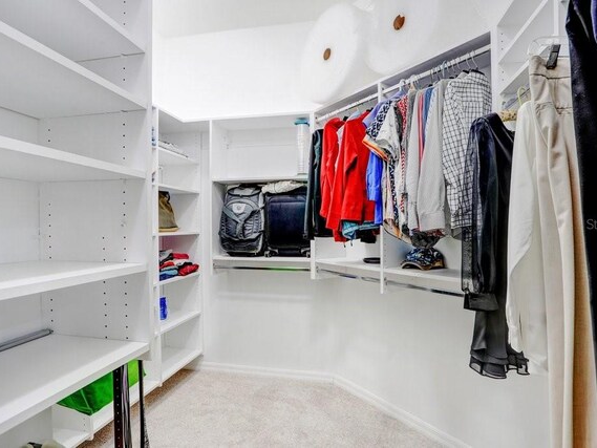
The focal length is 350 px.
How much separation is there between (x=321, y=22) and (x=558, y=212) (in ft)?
6.46

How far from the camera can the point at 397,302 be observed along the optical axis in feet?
6.88

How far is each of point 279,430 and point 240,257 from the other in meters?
1.11

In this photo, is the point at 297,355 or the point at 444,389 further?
the point at 297,355

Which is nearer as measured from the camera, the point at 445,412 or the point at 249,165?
the point at 445,412

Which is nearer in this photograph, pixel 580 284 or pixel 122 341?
pixel 580 284

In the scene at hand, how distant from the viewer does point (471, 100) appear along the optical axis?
133 centimetres

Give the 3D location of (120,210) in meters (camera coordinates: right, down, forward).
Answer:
(-0.60, -0.05, 1.22)

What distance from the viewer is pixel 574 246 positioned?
2.01ft

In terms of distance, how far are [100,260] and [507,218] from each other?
1.32 metres

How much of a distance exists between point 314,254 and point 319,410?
96 cm

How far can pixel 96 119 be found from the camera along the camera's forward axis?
1240 mm

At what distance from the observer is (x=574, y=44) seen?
0.50 meters

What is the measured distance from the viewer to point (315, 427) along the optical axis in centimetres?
199

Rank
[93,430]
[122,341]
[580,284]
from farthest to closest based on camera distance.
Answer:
1. [93,430]
2. [122,341]
3. [580,284]

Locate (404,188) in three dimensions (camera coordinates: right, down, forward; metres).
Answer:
(0.45, -0.15, 1.47)

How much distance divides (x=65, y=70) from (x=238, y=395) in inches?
83.6

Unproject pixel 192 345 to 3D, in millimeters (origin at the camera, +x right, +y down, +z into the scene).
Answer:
(-818, 944, 2768)

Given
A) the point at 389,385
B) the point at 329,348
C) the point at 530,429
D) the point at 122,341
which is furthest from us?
the point at 329,348

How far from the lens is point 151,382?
7.39ft

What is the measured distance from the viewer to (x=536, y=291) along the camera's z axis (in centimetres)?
81

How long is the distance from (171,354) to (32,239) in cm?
170

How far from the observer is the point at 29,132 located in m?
1.24
